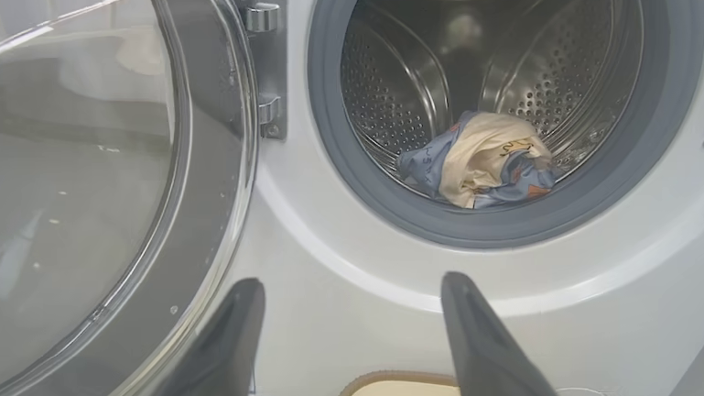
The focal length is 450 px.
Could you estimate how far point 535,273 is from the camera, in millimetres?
475
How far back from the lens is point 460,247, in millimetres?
476
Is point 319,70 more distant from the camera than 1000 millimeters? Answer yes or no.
no
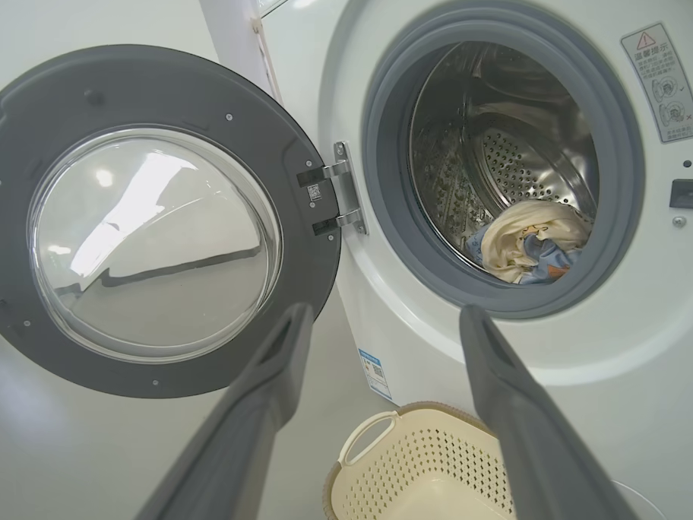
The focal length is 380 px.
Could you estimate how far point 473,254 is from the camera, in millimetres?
536
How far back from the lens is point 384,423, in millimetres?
557
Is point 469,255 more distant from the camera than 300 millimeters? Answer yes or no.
yes
